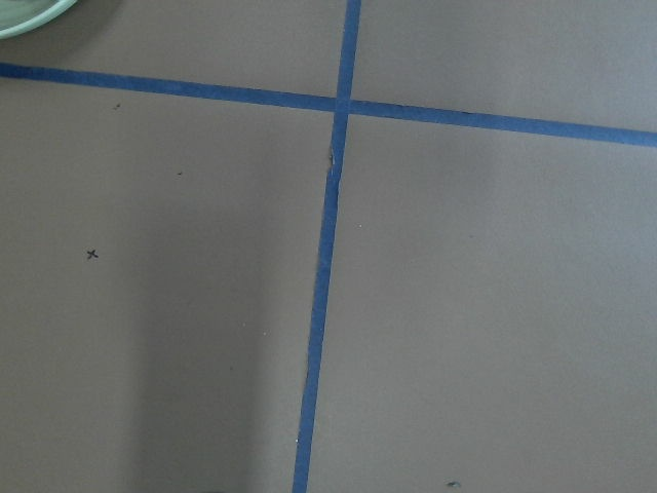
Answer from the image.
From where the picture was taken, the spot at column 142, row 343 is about 34 cm away.
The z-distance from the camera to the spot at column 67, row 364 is 34 cm.
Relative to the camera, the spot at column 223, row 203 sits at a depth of 34 cm.
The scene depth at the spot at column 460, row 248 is 34 cm.
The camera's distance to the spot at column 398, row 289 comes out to 34 cm.
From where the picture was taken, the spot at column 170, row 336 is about 34 cm away.
